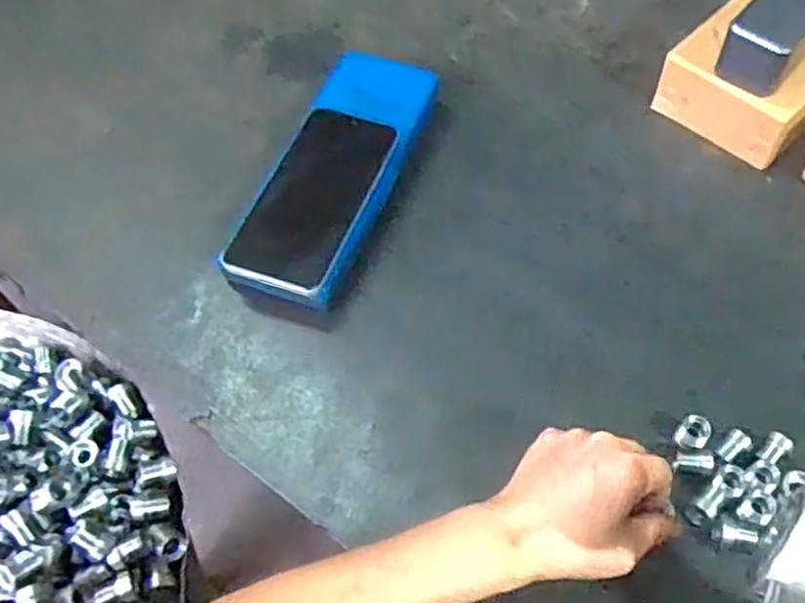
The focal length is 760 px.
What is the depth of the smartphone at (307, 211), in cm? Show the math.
Edge pixels: (361, 118), (259, 284)
True size parallel to the image plane ~ 14.3 cm
Size in the image = sqrt((361 - 259)**2 + (284 - 118)**2) = 195 px
Distance = focal length * true size / size in the image = 760 * 14.3 / 195 = 55.7 cm
